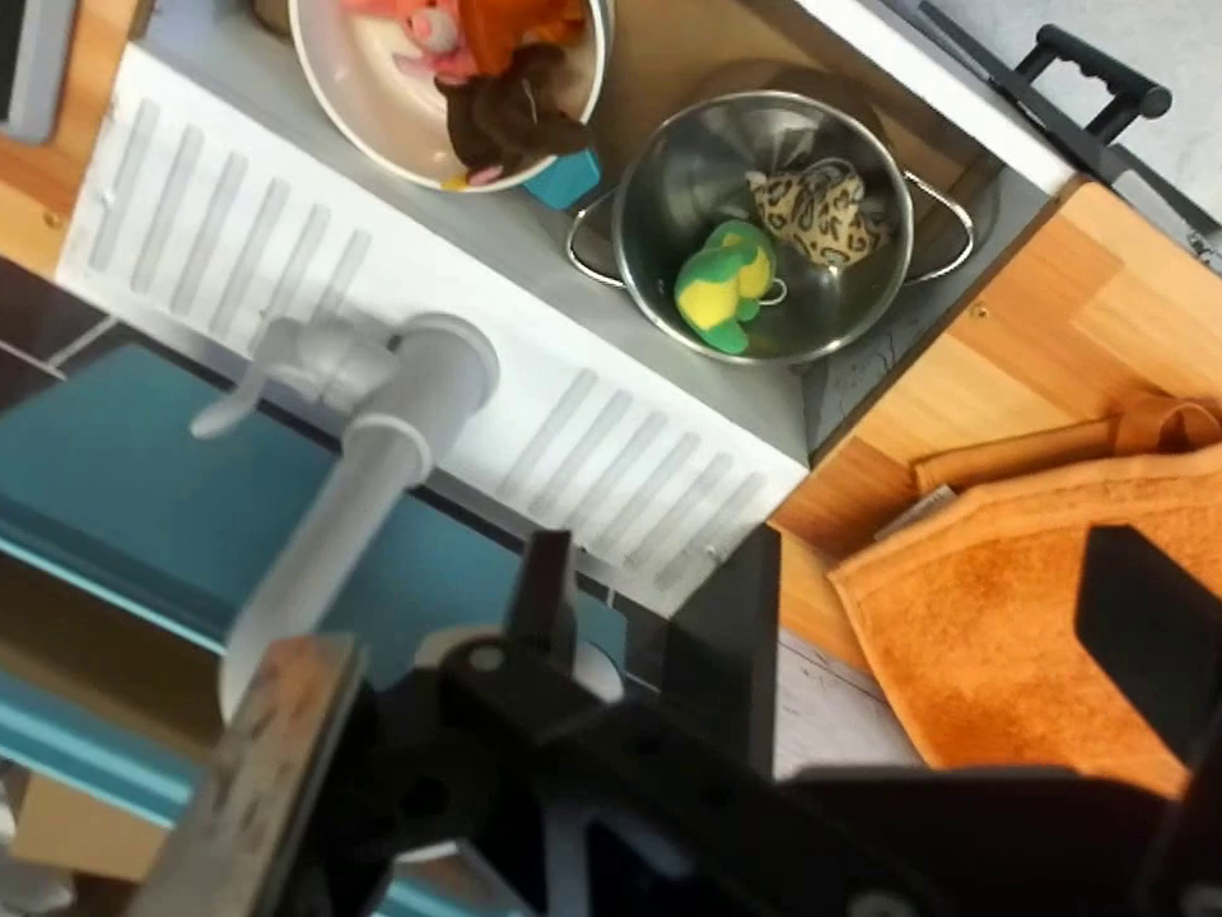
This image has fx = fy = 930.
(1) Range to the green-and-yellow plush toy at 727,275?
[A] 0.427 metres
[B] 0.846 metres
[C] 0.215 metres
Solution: [A] 0.427 metres
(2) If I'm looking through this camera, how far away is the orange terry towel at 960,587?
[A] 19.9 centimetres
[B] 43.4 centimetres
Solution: [B] 43.4 centimetres
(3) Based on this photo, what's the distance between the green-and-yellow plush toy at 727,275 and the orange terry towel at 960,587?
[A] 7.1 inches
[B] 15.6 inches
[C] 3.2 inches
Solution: [A] 7.1 inches
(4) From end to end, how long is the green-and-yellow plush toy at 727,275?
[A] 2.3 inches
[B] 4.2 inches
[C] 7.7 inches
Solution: [A] 2.3 inches
